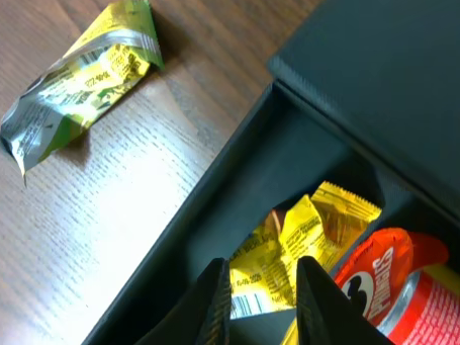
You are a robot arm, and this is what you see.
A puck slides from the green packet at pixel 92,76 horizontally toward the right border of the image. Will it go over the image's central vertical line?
Yes.
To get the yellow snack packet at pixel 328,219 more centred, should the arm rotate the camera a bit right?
Yes.
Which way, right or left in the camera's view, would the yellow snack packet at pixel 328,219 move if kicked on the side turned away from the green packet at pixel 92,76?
Left.
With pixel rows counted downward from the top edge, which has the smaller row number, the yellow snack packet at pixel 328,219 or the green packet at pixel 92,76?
The green packet.
